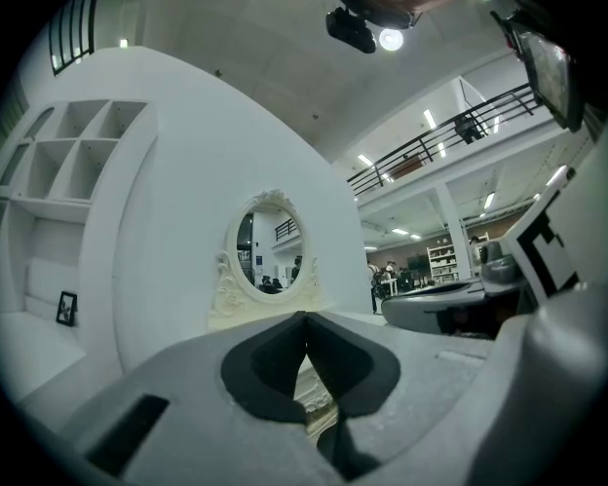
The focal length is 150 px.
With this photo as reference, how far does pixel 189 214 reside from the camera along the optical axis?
0.644m

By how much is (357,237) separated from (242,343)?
153.3 centimetres

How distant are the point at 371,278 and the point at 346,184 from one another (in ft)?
11.307

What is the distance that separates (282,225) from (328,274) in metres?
0.507

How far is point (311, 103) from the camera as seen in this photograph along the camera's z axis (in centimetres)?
350.5

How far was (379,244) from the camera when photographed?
235.60 inches

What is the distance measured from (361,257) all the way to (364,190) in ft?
10.485

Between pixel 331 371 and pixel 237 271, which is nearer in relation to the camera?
pixel 331 371

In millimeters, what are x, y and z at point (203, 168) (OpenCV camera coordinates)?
(-603, -447, 723)

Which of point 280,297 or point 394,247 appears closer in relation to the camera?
point 280,297

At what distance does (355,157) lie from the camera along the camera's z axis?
4.774 metres

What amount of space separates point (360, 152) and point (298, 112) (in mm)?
2512

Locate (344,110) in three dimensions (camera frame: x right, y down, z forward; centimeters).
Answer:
(128.6, -424.2, 365.3)

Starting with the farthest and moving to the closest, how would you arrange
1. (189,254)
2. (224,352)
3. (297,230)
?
1. (297,230)
2. (189,254)
3. (224,352)

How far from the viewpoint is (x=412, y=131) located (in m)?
3.585

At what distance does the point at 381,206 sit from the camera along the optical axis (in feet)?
11.292

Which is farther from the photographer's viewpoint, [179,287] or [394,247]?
[394,247]

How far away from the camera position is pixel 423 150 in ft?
8.296

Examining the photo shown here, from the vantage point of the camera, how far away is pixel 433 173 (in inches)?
85.32

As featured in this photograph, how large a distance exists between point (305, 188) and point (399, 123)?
5.113 m

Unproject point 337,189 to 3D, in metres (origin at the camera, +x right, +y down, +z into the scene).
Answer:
(0.358, -0.573, 1.495)

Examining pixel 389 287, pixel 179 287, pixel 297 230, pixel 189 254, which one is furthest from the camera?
pixel 389 287

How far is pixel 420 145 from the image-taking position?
2465 mm
